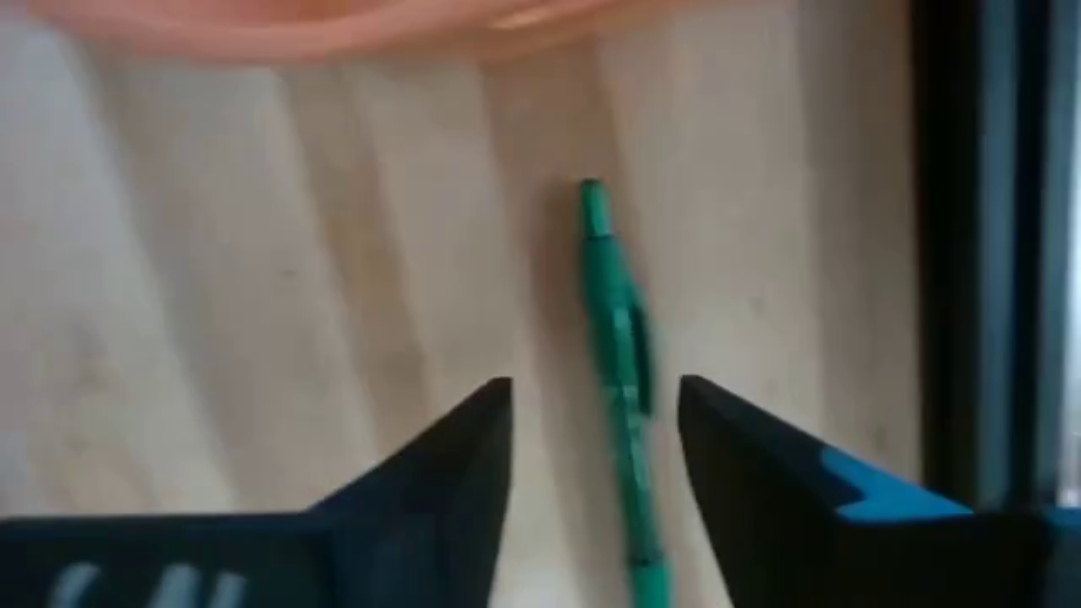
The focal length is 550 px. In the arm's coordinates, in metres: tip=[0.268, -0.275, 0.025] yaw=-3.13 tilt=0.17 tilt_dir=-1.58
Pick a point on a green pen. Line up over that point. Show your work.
Green pen: pixel (617, 389)
Going straight down, the gripper lands at: (592, 355)
Gap right in the picture ≈ 0.007 m
Gap up in the picture ≈ -0.009 m
Picture right, in the arm's axes = (cos(yaw), sin(yaw)) = (cos(-3.13), sin(-3.13)) = (-1.000, -0.012)
Picture up, in the arm's axes = (-sin(yaw), cos(yaw)) = (0.012, -1.000)
Move = gap right × picture right + gap up × picture up = 0.007 × (-1.000, -0.012) + (-0.009) × (0.012, -1.000) = (-0.007, 0.009) m
Goal = tip + move = (0.268, -0.275) + (-0.007, 0.009) = (0.261, -0.266) m
Length of the move = √((-0.007)² + 0.009²) = 0.011 m
Already lined up (within 0.02 m)? 0.011 < 0.02, so yes
